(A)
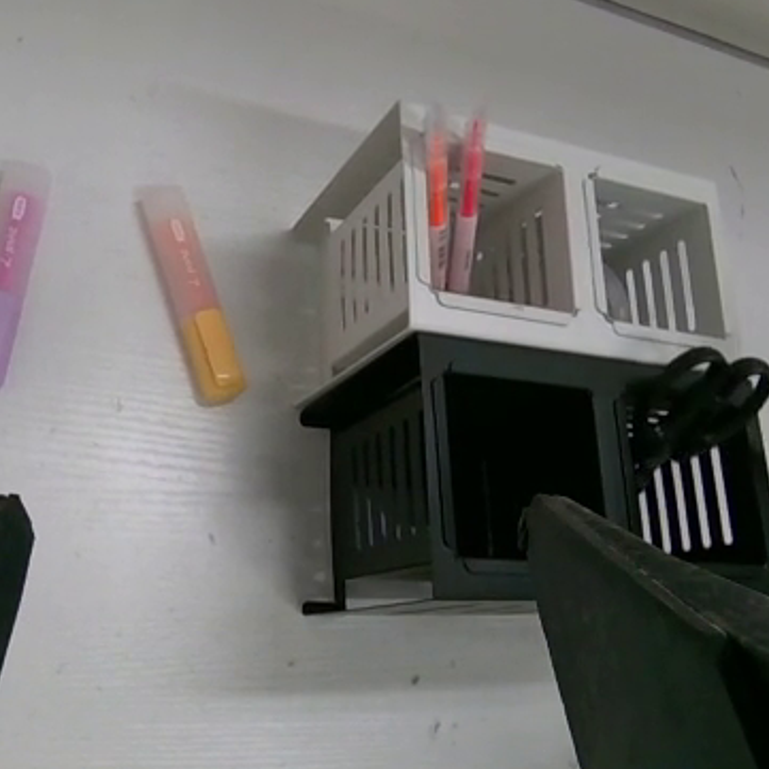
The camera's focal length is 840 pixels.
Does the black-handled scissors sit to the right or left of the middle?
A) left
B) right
B
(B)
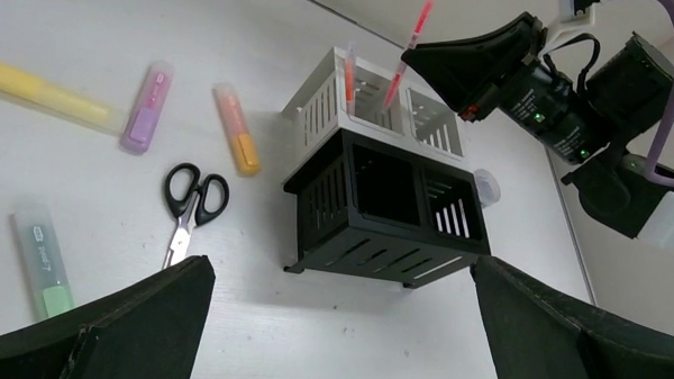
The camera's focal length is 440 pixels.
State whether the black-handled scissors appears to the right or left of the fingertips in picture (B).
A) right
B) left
B
